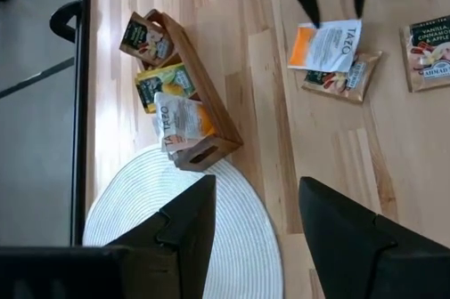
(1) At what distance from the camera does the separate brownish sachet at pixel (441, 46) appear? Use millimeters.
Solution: Maybe 301 millimetres.
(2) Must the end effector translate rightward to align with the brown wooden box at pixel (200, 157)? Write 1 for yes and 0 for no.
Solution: 0
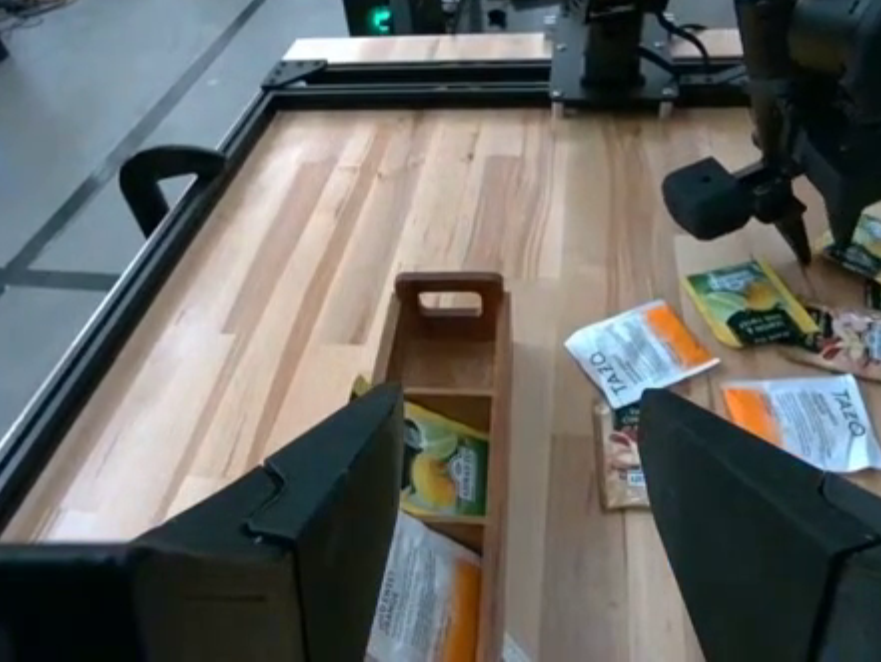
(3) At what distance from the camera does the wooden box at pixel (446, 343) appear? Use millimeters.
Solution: Maybe 447 millimetres.
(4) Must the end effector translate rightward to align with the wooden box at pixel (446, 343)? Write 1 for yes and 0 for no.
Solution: 0
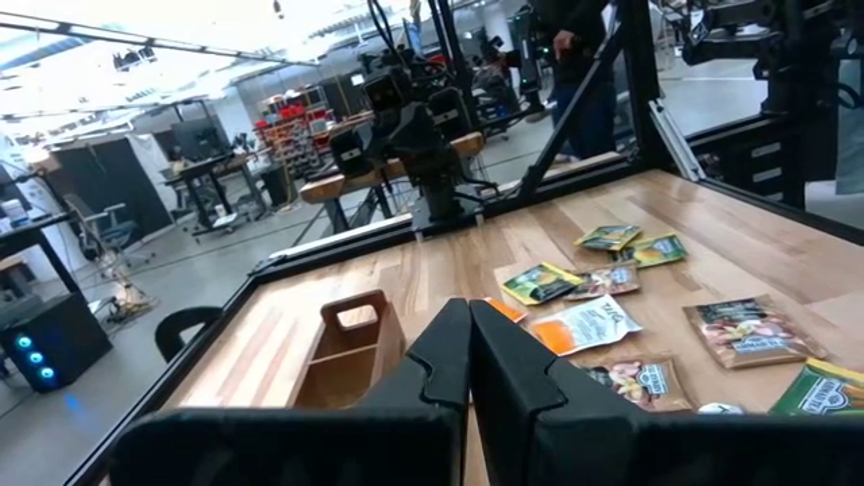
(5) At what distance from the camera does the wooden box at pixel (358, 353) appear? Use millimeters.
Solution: Maybe 378 millimetres.
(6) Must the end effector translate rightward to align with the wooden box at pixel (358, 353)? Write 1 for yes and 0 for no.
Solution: 0
